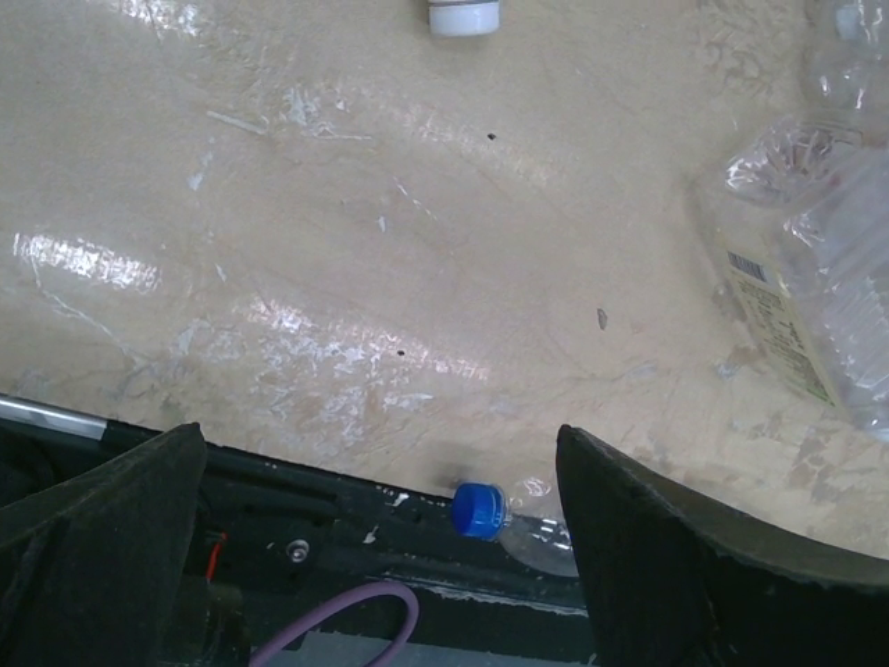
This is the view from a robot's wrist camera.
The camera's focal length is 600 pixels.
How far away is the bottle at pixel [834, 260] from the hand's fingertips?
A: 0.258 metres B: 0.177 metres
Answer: A: 0.258 metres
